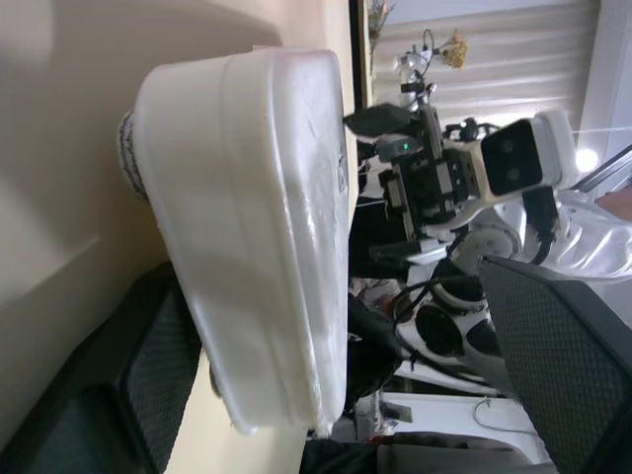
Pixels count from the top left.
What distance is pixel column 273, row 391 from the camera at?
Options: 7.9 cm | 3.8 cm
7.9 cm

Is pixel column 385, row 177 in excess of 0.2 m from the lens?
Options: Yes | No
Yes

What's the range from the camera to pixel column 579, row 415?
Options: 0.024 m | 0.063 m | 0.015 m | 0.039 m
0.063 m

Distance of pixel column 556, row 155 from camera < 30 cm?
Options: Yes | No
Yes

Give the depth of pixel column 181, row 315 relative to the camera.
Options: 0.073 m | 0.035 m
0.073 m

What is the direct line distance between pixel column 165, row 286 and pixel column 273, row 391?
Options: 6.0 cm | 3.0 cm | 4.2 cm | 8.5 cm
3.0 cm

